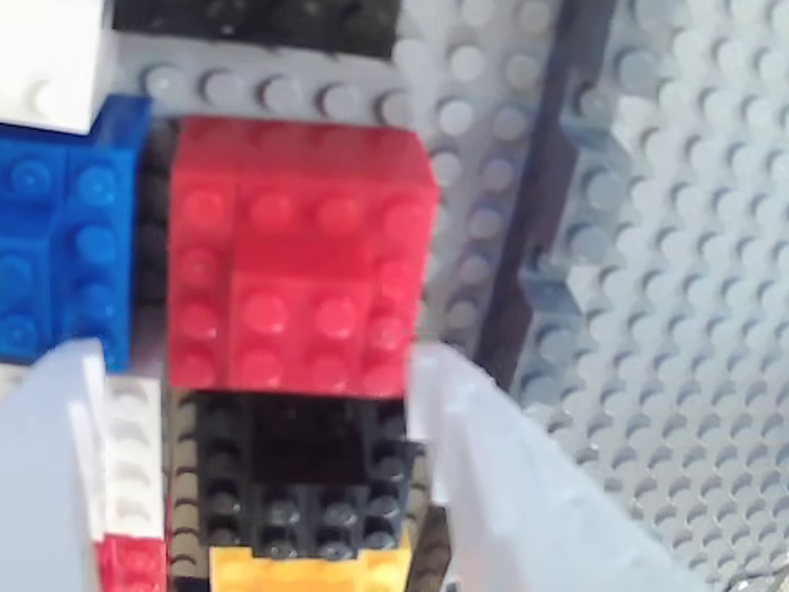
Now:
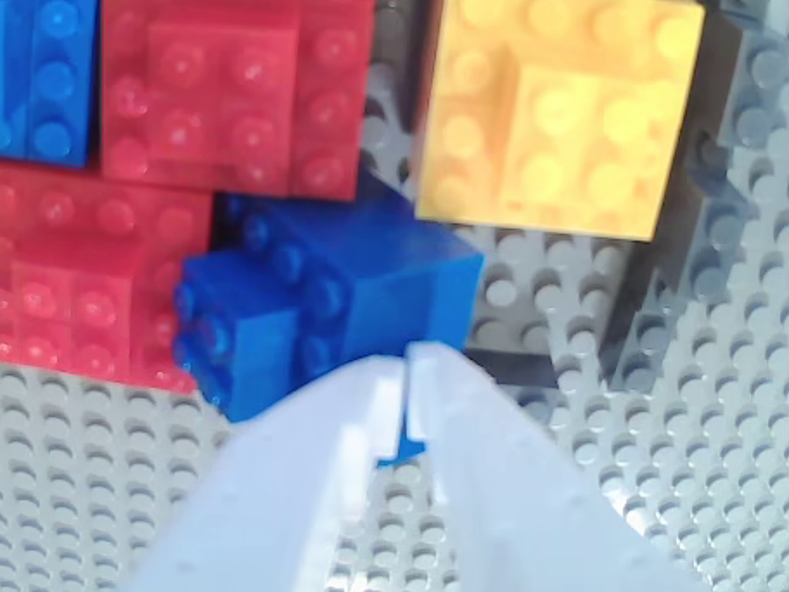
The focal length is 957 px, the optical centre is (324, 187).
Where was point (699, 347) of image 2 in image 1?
out of view
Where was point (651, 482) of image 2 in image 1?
out of view
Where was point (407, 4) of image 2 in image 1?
[195, 503]
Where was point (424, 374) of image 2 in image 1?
on the gripper
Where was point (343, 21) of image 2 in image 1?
[141, 574]
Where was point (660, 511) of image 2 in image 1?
out of view
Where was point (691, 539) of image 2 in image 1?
out of view
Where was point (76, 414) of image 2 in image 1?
out of view
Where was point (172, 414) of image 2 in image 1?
out of view
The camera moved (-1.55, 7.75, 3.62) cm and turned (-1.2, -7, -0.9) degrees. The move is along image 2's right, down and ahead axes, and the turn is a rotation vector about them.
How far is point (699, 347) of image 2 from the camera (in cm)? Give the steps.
In image 1: out of view, so can't triangulate
Estimated depth ≈ 14.9 cm
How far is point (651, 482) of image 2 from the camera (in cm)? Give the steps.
In image 1: out of view, so can't triangulate
Estimated depth ≈ 16.2 cm
